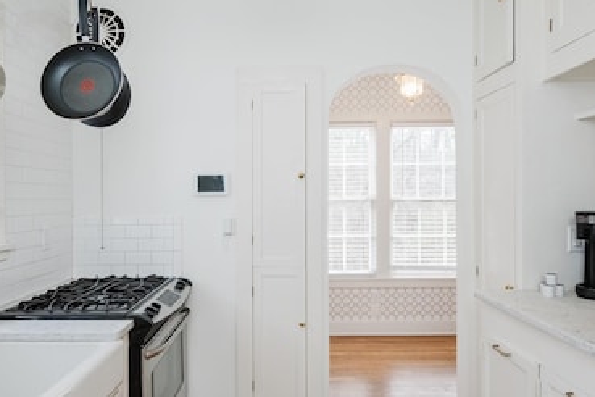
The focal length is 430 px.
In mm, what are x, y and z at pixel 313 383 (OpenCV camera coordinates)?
(102, 1151, 2602)

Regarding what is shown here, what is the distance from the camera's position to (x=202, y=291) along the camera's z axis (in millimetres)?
2673

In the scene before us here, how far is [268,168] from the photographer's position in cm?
269

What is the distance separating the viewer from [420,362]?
3843 millimetres

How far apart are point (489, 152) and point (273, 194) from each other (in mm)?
1276

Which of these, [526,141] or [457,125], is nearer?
[526,141]

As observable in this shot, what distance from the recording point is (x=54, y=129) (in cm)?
252

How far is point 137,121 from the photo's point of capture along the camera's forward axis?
9.02 feet

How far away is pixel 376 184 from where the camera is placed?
4799 millimetres

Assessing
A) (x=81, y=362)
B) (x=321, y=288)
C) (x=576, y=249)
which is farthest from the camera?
(x=321, y=288)

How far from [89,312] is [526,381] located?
180 cm

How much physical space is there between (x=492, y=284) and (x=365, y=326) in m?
2.54

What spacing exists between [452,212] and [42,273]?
157 inches

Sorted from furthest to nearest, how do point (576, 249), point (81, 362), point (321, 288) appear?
point (321, 288)
point (576, 249)
point (81, 362)

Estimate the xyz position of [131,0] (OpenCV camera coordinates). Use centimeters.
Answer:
(-103, -121, 278)

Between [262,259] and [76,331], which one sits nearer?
[76,331]

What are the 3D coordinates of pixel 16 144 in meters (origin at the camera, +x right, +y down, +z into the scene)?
(-1.39, -0.26, 2.18)

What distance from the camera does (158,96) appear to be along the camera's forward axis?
2.76 metres

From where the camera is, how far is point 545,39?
2.10m

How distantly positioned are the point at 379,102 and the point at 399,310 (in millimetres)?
2305

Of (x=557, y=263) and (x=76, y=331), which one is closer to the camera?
(x=76, y=331)

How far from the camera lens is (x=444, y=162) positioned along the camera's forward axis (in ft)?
15.9

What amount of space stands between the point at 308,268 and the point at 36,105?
1748 millimetres
